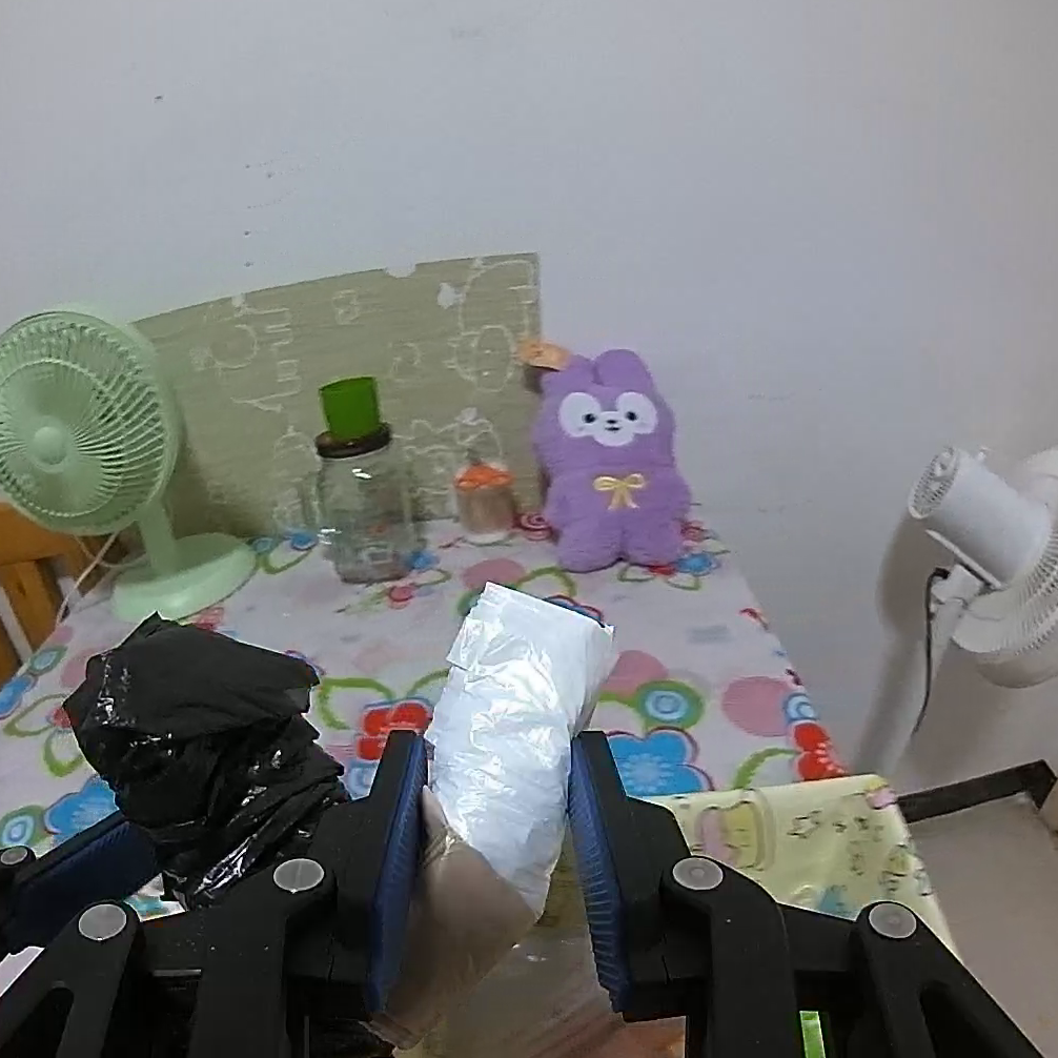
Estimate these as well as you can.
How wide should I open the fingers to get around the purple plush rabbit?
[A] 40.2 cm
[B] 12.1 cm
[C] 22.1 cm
[B] 12.1 cm
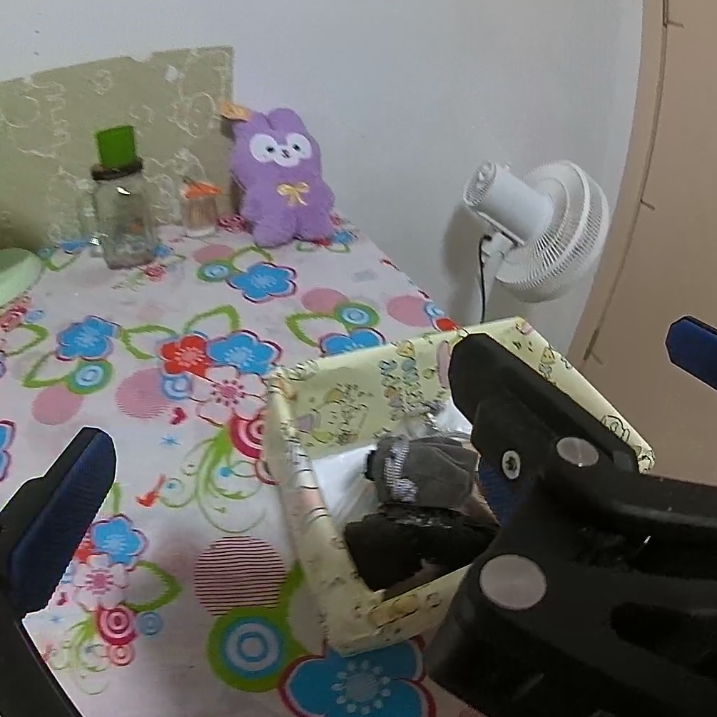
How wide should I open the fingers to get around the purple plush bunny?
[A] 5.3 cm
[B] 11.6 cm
[B] 11.6 cm
